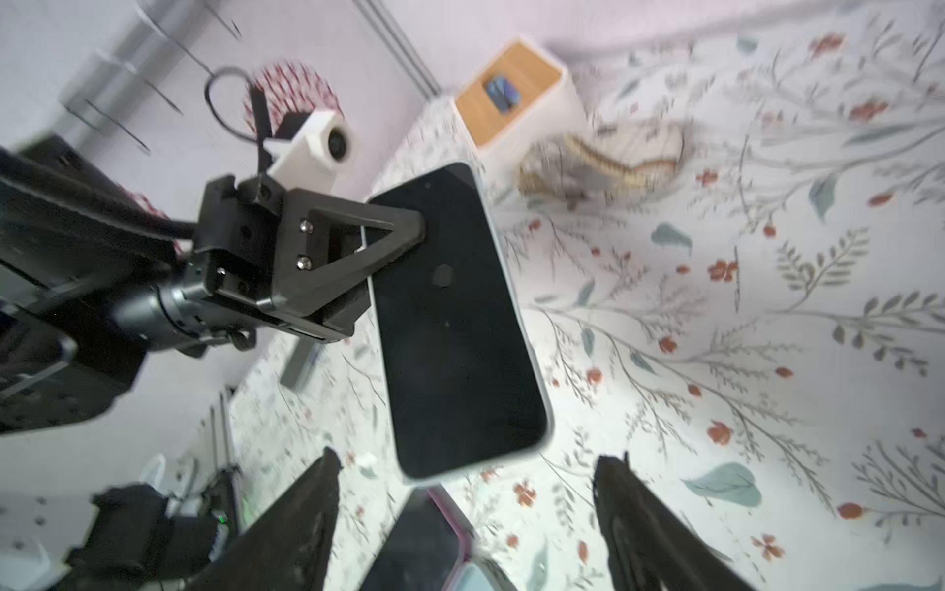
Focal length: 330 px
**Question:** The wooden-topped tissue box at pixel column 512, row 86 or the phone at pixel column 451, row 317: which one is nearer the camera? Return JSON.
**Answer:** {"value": "phone"}

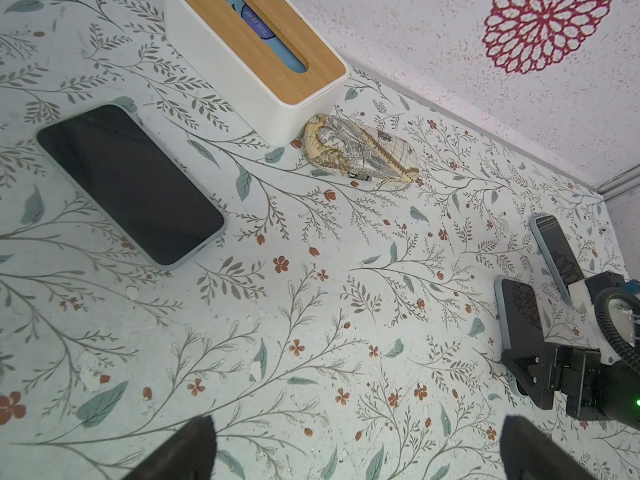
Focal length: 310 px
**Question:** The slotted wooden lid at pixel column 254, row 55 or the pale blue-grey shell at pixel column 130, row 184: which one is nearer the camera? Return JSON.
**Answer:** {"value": "pale blue-grey shell"}

